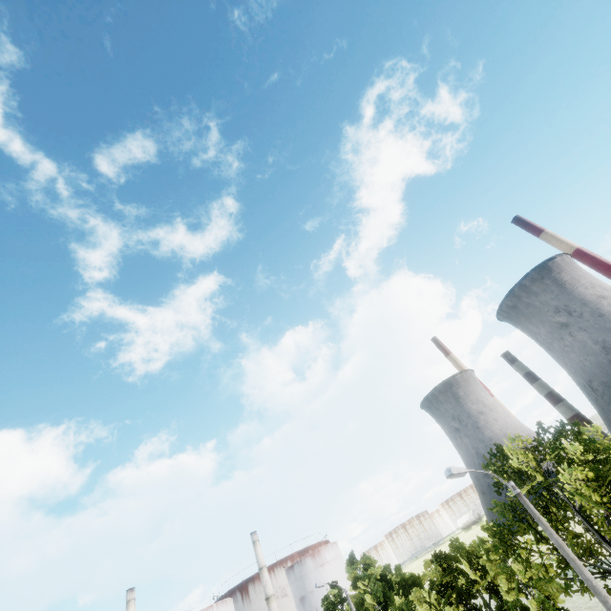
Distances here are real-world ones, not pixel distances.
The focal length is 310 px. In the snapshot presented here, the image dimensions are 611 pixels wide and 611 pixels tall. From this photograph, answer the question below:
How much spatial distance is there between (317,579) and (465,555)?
53.7 m

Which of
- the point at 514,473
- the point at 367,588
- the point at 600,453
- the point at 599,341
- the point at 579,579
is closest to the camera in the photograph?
the point at 579,579

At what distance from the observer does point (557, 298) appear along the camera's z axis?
7675 centimetres

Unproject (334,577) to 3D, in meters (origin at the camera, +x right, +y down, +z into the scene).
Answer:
(6.07, 56.65, 63.72)

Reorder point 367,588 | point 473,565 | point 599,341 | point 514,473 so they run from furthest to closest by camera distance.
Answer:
point 599,341 → point 367,588 → point 473,565 → point 514,473

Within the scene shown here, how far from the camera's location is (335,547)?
68.9m

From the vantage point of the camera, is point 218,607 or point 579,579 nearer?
point 579,579

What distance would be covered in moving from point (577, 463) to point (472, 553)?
1381cm

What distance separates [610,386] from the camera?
6631 centimetres

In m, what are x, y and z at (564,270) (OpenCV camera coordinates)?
(66.81, -8.98, 78.75)

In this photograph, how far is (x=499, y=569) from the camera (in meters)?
19.7

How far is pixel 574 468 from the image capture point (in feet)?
44.5

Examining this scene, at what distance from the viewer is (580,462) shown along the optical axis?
47.8 ft

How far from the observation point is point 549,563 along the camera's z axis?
47.1 ft

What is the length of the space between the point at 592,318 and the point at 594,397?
60.5 feet

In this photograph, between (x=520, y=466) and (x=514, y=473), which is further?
(x=514, y=473)

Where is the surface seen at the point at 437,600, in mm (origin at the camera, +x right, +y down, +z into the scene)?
(10367, 23167, 23953)

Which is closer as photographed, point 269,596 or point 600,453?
point 600,453

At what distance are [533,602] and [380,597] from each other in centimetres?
1621

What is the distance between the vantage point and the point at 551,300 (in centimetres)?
7750

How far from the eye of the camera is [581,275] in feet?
254

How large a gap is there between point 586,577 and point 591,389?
8385 centimetres

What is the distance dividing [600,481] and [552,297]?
264 feet
